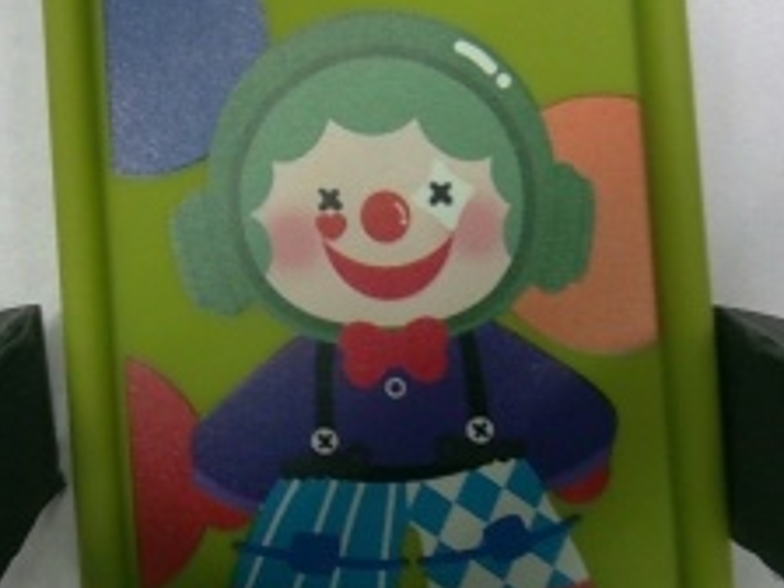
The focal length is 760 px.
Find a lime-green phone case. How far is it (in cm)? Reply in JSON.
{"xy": [386, 299], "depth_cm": 8.2}
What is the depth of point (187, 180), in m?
0.08
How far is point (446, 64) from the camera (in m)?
0.08
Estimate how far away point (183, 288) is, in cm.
8.2
